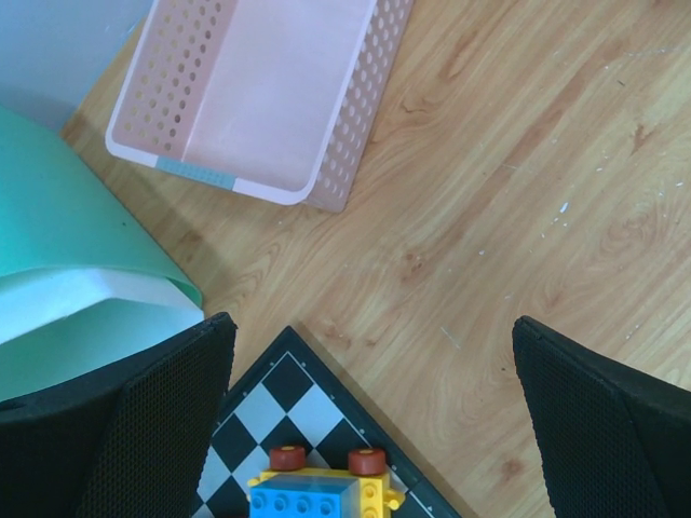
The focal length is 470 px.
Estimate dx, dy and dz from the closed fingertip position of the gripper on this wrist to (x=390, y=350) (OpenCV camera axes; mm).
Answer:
(28, 54, 228)

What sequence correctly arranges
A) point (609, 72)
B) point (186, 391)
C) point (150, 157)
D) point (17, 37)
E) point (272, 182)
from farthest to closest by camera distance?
1. point (17, 37)
2. point (272, 182)
3. point (150, 157)
4. point (609, 72)
5. point (186, 391)

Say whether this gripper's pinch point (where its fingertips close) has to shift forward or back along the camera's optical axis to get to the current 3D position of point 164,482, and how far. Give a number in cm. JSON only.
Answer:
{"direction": "back", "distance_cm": 4.7}

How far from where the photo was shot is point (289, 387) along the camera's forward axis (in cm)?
38.2

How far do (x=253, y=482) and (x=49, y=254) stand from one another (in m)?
0.215

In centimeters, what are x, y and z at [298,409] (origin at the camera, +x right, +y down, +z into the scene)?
(-3.7, 12.1, 37.6)

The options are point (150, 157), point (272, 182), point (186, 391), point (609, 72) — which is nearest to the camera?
point (186, 391)

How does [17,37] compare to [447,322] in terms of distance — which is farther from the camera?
[17,37]

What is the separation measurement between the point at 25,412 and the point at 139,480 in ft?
0.098

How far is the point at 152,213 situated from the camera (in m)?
0.491

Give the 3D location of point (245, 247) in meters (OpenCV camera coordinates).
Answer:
(-0.093, -0.011, 0.443)

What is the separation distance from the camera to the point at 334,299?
1.317ft

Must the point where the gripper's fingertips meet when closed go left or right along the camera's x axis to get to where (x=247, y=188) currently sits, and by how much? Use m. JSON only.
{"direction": "left", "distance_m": 0.081}

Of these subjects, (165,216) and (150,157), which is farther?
(165,216)

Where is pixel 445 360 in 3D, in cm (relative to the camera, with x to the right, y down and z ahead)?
(7.8, 8.0, 35.9)

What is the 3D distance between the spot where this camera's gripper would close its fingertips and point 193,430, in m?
0.060

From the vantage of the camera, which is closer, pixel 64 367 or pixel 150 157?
pixel 150 157

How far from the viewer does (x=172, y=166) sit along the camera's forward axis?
381mm

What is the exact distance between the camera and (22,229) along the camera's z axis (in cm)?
31.6

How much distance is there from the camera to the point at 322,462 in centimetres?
36.1

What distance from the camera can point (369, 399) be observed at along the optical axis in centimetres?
37.7

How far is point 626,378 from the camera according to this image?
8.9cm

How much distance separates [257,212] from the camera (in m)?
0.444

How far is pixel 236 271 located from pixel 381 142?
17.8cm

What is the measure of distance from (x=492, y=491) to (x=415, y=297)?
155 mm

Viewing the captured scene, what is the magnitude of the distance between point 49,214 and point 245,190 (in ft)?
0.459

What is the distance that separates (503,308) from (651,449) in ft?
0.945
